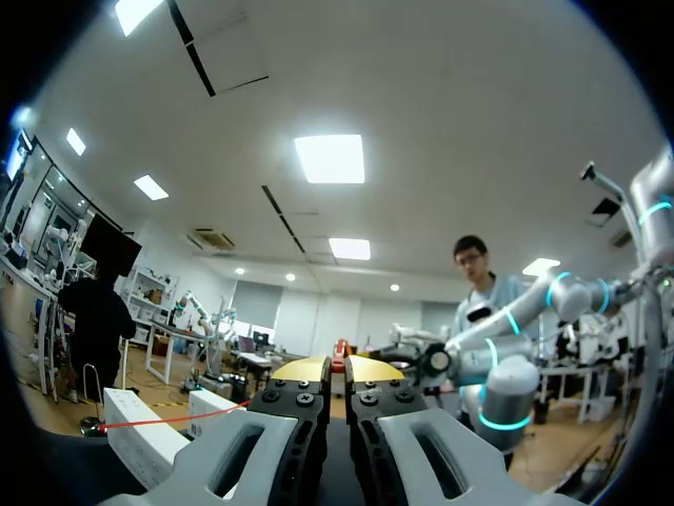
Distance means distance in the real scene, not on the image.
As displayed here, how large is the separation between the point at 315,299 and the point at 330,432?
4.738m

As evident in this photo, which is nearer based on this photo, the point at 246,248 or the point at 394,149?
the point at 394,149

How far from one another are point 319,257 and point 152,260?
367.5cm

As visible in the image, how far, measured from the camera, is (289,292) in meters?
5.292

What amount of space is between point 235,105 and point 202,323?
2426mm

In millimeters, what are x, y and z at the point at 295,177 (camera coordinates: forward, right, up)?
(2241, -498, 891)

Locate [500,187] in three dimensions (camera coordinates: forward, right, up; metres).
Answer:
(1.822, 1.672, 0.777)

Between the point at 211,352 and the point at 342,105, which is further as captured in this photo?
the point at 211,352

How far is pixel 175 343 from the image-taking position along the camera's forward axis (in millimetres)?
3904

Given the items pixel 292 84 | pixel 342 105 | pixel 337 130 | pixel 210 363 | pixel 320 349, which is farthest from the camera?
pixel 320 349

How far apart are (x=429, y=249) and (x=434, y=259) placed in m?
0.366

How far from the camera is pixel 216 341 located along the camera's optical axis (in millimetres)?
2475

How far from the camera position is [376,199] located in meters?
2.424

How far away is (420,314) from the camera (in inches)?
197.43

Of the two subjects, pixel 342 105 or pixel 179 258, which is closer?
pixel 342 105

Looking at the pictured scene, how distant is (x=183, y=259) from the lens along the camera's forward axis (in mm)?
4329

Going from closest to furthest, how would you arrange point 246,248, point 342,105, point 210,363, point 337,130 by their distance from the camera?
point 342,105, point 337,130, point 210,363, point 246,248

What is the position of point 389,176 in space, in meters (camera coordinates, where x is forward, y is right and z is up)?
(2.074, 0.468, 0.837)

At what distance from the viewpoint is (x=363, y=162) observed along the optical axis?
1875 mm

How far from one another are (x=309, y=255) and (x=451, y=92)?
11.164 ft

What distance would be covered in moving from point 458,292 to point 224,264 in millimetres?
5445

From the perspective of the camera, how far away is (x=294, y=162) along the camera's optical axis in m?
2.041

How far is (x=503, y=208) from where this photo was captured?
82.06 inches
